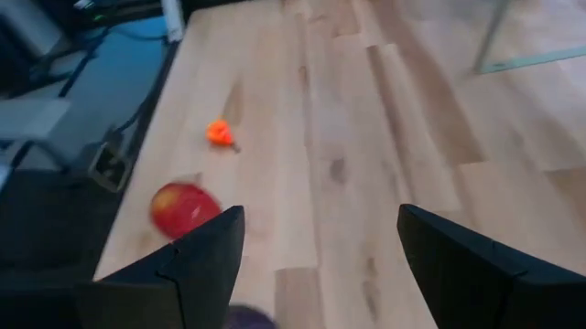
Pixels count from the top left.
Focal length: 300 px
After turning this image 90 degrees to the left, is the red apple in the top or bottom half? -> Bottom
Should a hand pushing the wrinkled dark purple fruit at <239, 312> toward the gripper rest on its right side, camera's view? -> No
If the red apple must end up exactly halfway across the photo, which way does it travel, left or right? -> Right
